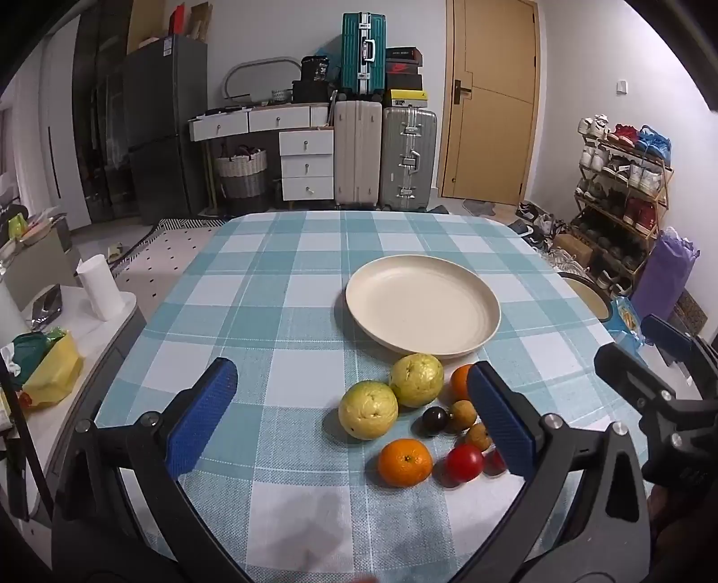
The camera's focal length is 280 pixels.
Query: Range to the spot at pixel (344, 50)? Spell it out.
Result: one hundred twenty-six centimetres
Query: What's the z-distance of the spot at pixel (377, 174) from the camera? Spell it out.
Result: one hundred sixty-eight centimetres
Query: Which lies at a shorter distance from the camera: the spot at pixel (573, 401) or the spot at pixel (513, 119)?
Result: the spot at pixel (573, 401)
Query: Camera-to-spot at pixel (210, 164) range? Spell it out.
Result: one hundred sixty-seven centimetres
